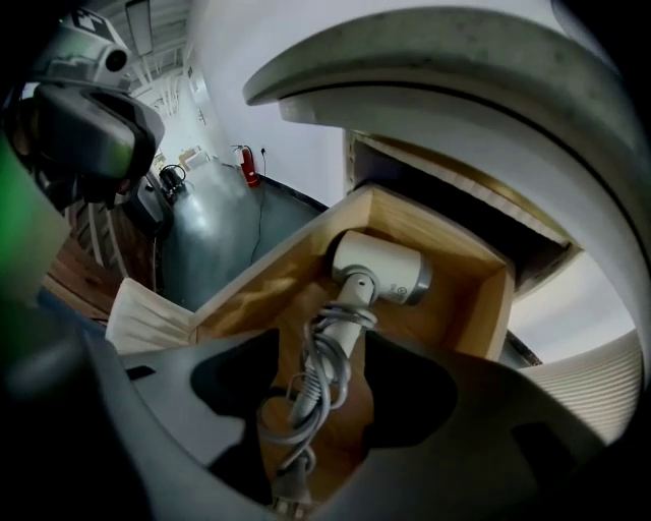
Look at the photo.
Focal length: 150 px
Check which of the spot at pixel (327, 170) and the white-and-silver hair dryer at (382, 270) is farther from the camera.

The spot at pixel (327, 170).

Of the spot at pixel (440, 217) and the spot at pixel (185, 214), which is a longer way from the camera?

The spot at pixel (185, 214).

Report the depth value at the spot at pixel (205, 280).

102.0 cm.

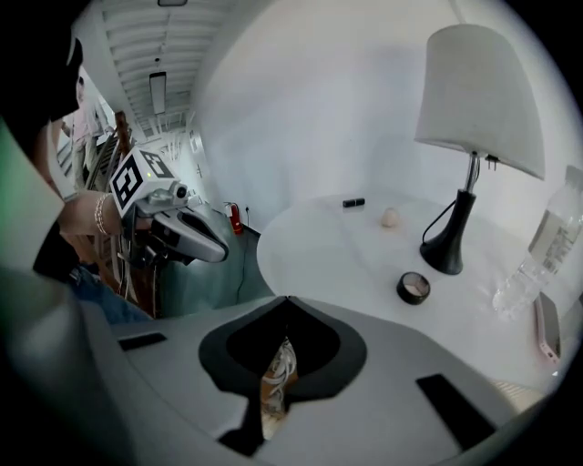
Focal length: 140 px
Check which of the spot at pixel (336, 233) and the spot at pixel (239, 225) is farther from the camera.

The spot at pixel (239, 225).

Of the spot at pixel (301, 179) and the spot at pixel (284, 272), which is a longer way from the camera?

The spot at pixel (301, 179).

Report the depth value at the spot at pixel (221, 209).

274.7 cm.

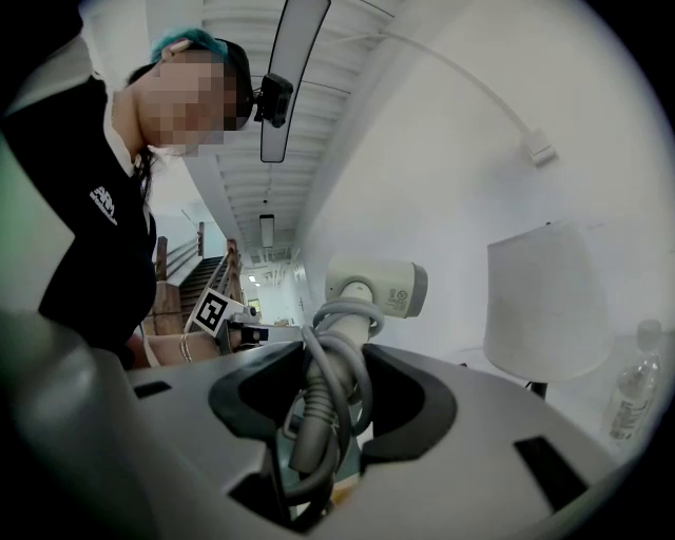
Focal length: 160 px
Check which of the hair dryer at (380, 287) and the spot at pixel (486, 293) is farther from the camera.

The spot at pixel (486, 293).

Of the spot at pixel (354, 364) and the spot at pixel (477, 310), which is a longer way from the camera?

The spot at pixel (477, 310).

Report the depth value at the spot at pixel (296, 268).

391.3 cm.

